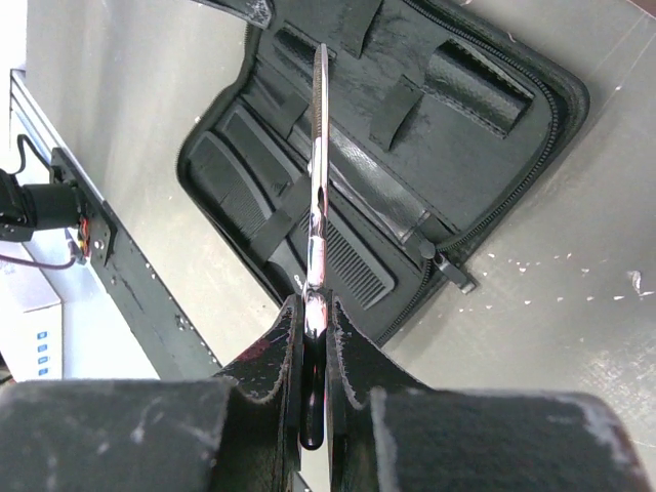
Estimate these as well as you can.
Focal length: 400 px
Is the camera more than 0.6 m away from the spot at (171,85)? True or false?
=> false
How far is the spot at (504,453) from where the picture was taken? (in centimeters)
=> 3.0 cm
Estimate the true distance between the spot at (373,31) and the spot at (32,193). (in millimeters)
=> 494 mm
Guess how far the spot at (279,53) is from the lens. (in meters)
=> 0.284 m
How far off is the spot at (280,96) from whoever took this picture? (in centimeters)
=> 29.3 cm
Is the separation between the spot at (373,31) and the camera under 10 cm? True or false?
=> false
